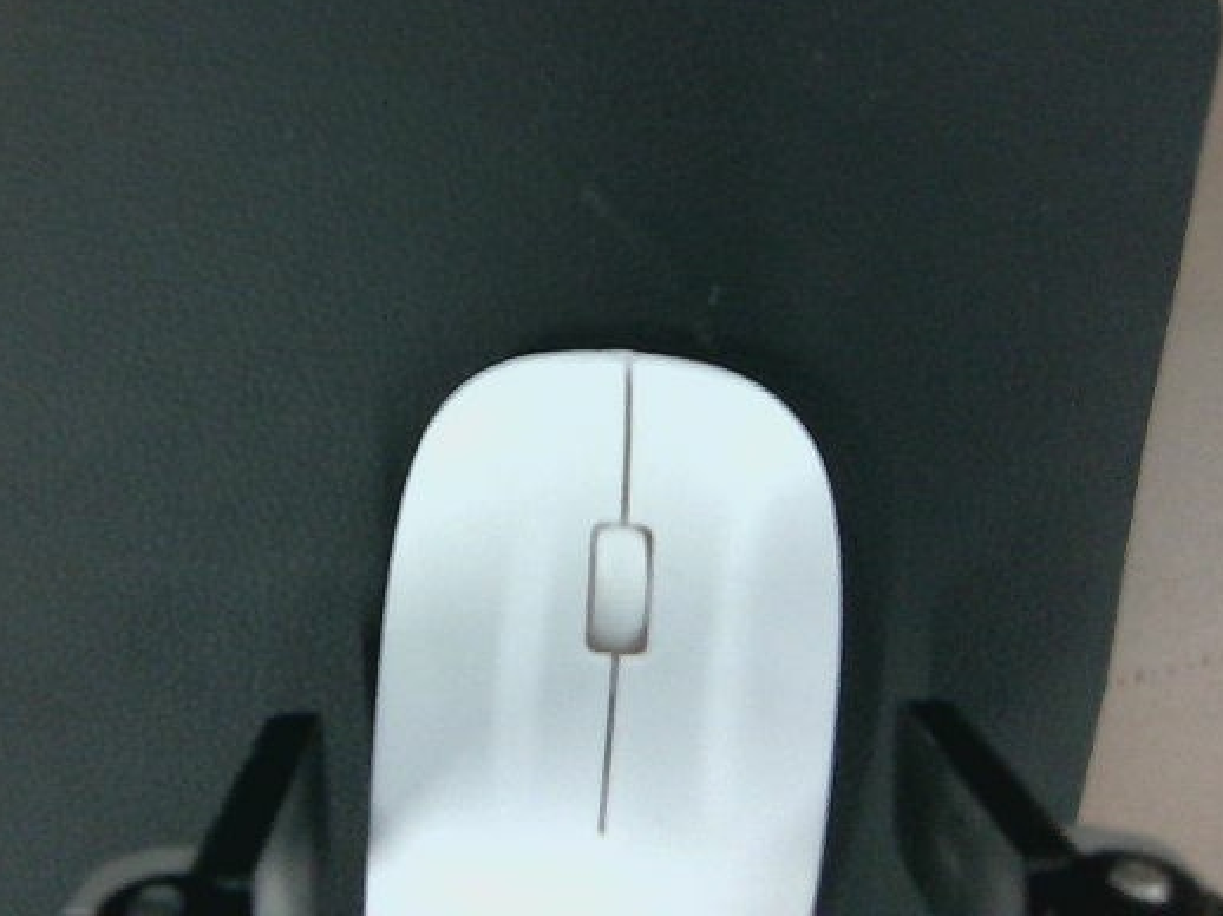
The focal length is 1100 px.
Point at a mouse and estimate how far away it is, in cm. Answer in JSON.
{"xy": [610, 645], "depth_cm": 13.9}
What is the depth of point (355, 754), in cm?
16.2
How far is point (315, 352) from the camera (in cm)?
15.2
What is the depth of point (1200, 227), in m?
0.150
